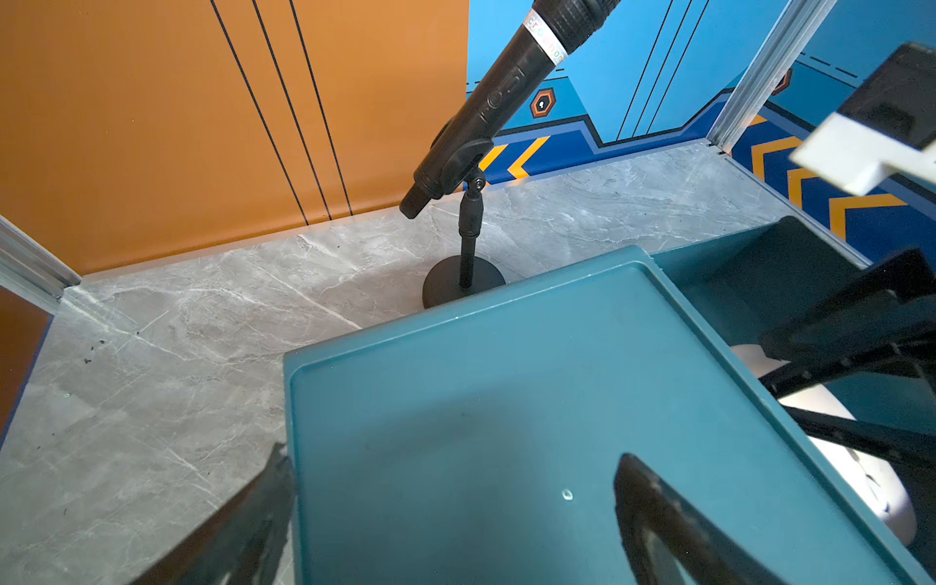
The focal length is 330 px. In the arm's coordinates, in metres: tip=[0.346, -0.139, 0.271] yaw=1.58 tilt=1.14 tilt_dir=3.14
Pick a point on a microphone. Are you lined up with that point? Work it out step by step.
Microphone: at (560, 23)
Going straight down, the gripper lands at: (455, 493)
Error right in the image ~ 0.062 m
Error up in the image ~ 0.224 m
Image right, in the arm's axes = (cos(yaw), sin(yaw)) = (cos(1.58), sin(1.58)) = (-0.009, 1.000)
Image up, in the arm's axes = (-sin(yaw), cos(yaw)) = (-1.000, -0.009)
Move = error right * image right + error up * image up = 0.062 * (-0.009, 1.000) + 0.224 * (-1.000, -0.009) = (-0.225, 0.060) m
Target = tip + move = (0.346, -0.139) + (-0.225, 0.060) = (0.121, -0.079) m
Distance to move = sqrt((-0.225)**2 + 0.060**2) = 0.233 m
Lined up (within 0.02 m)? 0.233 >= 0.02, so no
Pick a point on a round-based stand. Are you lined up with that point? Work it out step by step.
Round-based stand: at (440, 287)
Going straight down, the gripper lands at: (455, 493)
Error right in the image ~ -0.016 m
Error up in the image ~ 0.250 m
Image right, in the arm's axes = (cos(yaw), sin(yaw)) = (cos(1.58), sin(1.58)) = (-0.009, 1.000)
Image up, in the arm's axes = (-sin(yaw), cos(yaw)) = (-1.000, -0.009)
Move = error right * image right + error up * image up = -0.016 * (-0.009, 1.000) + 0.250 * (-1.000, -0.009) = (-0.250, -0.018) m
Target = tip + move = (0.346, -0.139) + (-0.250, -0.018) = (0.096, -0.157) m
Distance to move = sqrt((-0.250)**2 + (-0.018)**2) = 0.251 m
Lined up (within 0.02 m)? 0.251 >= 0.02, so no
